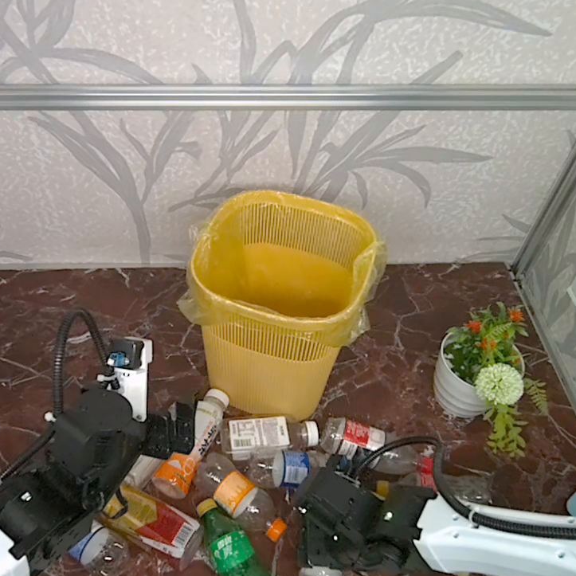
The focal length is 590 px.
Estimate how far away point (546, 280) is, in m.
1.202
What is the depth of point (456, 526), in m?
0.561
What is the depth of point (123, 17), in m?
0.884
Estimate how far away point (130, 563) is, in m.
0.847
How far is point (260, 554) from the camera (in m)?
0.854
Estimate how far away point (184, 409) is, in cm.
67.3
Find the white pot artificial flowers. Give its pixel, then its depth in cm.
(480, 364), 90.5 cm
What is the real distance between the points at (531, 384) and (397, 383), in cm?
21.6
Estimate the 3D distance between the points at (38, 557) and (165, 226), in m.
0.780
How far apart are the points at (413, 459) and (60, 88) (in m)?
0.830
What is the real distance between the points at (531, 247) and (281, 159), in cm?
56.1
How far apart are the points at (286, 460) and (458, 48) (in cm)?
69.8
